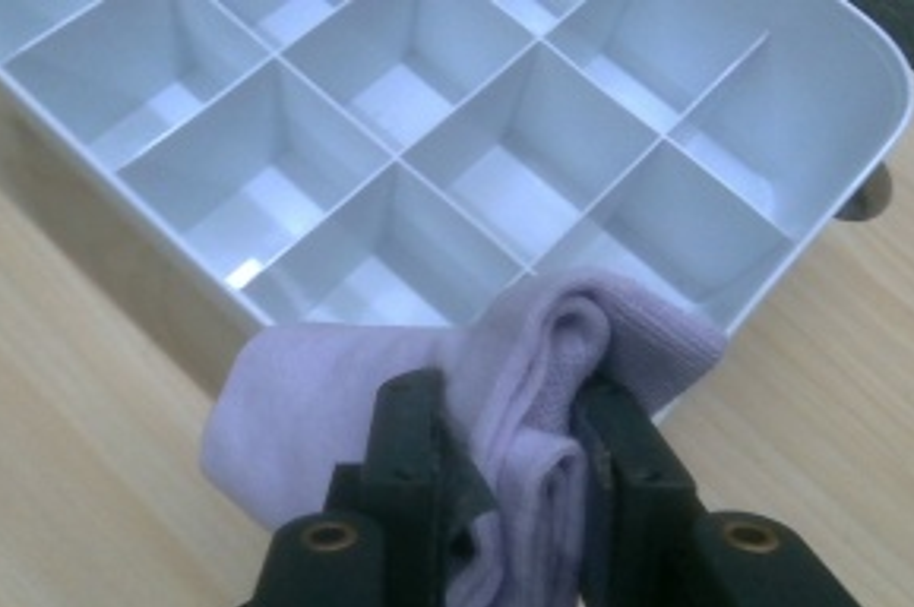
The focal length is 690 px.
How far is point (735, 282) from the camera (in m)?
0.276
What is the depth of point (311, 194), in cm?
29.7
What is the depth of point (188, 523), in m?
0.255
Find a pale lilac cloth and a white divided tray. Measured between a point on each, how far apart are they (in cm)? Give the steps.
Pale lilac cloth: at (574, 324), depth ≈ 9.0 cm
White divided tray: at (374, 153), depth ≈ 25.2 cm
Difference in the image plane ≈ 8.5 cm
Depth difference = 25.2 - 9.0 = 16.2 cm
Total distance = sqrt(difference in the image plane^2 + depth difference^2) = sqrt(8.5^2 + 16.2^2) = 18.3 cm
